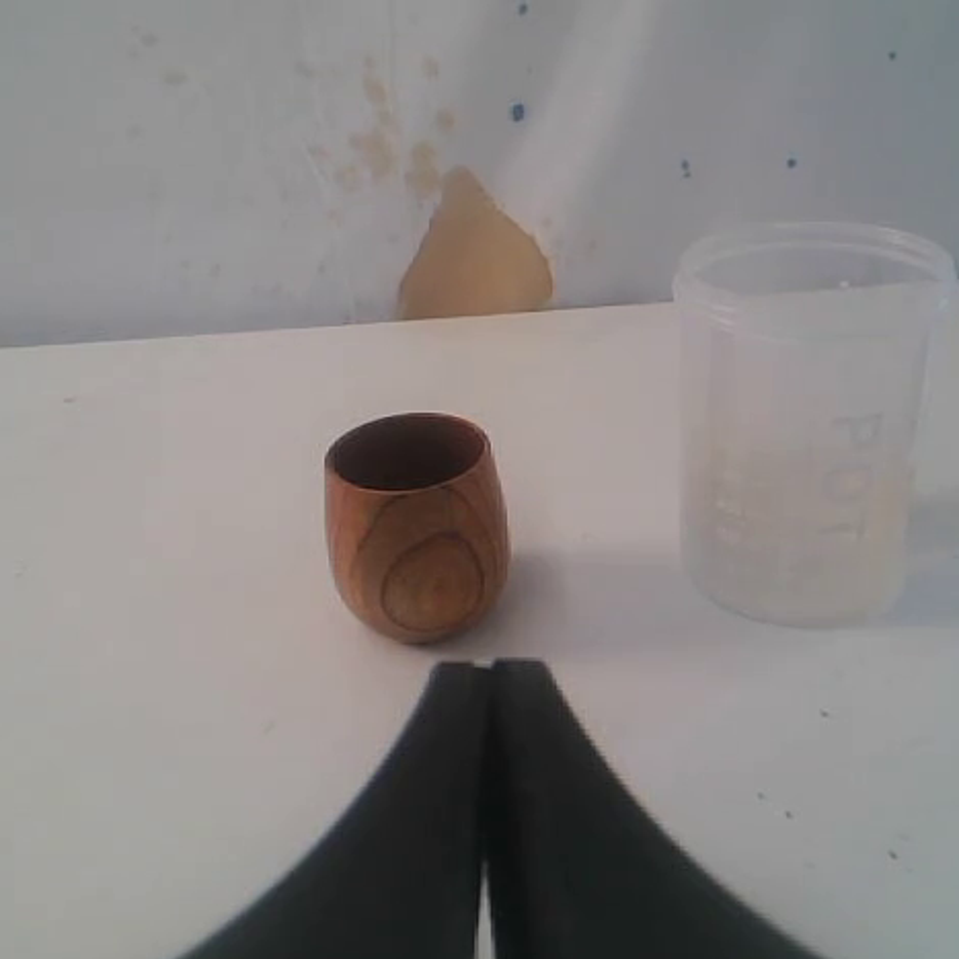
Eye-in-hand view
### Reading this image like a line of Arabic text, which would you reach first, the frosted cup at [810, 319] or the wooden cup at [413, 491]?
the frosted cup

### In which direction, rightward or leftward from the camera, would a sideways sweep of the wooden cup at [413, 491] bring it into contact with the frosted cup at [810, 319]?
rightward

